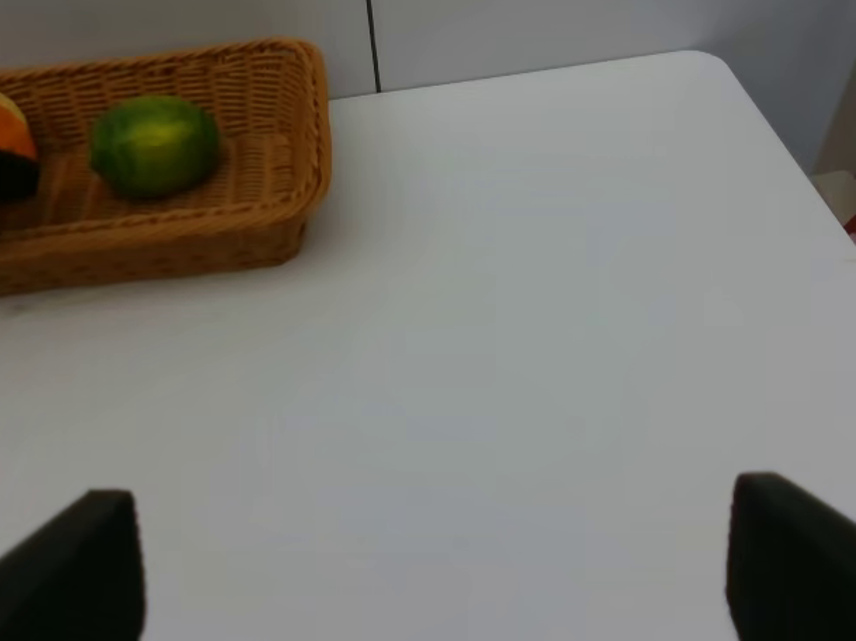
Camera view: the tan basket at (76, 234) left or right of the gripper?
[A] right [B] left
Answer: B
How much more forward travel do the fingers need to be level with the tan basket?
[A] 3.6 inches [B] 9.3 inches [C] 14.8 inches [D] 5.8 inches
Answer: C
